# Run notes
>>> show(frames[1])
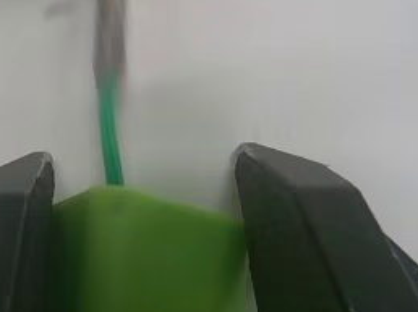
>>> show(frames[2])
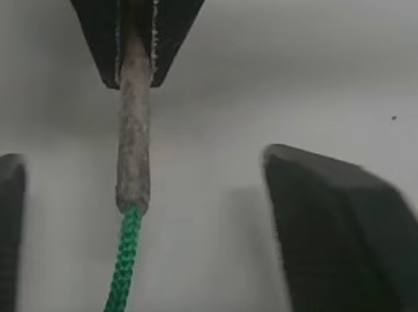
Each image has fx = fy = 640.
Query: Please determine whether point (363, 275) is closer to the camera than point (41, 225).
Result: Yes.
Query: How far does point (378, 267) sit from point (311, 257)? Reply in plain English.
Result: Measured point to point, point (311, 257) and point (378, 267) are 1.5 centimetres apart.
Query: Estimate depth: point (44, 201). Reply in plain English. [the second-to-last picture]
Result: The camera is separated from point (44, 201) by 8.6 centimetres.
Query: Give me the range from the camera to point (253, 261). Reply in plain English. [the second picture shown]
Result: Looking through the camera, point (253, 261) is about 11.0 centimetres away.
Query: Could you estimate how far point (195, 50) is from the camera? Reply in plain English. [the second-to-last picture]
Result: The camera sees point (195, 50) at a depth of 10.4 centimetres.
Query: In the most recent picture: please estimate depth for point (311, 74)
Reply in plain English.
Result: The depth of point (311, 74) is 12.6 centimetres.
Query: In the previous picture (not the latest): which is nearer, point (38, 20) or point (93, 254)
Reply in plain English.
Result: When point (38, 20) and point (93, 254) are compared by distance to the camera, the closer is point (93, 254).
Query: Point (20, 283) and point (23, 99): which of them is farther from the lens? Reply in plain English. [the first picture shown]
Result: Of point (20, 283) and point (23, 99), the one with the larger depth is point (23, 99).
